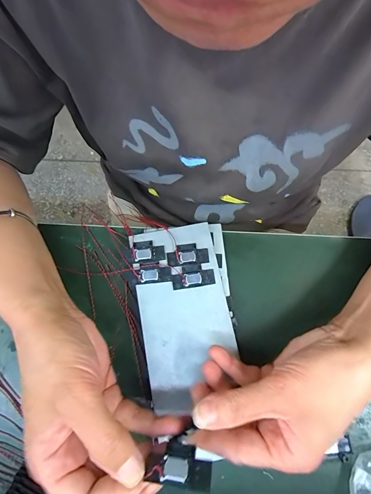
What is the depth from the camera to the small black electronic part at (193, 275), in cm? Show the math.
Edge pixels: (171, 279), (213, 272)
True span across the line of sight ≈ 4.1 cm
Span in the image = √((213 − 171)² + (279 − 272)²) = 43 px
Focal length ≈ 280 px
Depth = focal length × true span ÷ span in the image = 280 × 4.1 ÷ 43 = 26.7 cm
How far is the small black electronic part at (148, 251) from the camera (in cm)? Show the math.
Edge pixels: (132, 252), (164, 249)
True span across the line of sight ≈ 3.1 cm
Span in the image = √((164 − 132)² + (252 − 249)²) = 32 px
Depth = focal length × true span ÷ span in the image = 280 × 3.1 ÷ 32 = 27.1 cm
